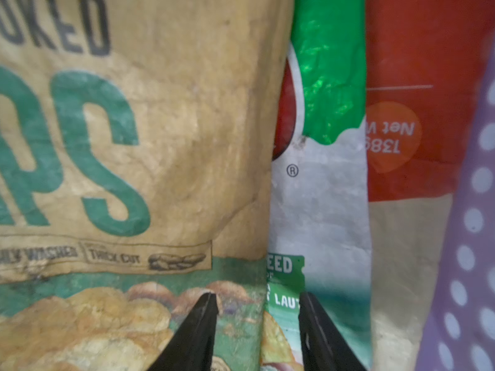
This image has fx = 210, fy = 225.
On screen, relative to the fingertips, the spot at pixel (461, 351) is lower.
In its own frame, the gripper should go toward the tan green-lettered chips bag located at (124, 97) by 3.7 centimetres to the left and 8.3 centimetres up.
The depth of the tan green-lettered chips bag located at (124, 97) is 5.7 centimetres.
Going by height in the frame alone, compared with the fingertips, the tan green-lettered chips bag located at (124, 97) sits higher.
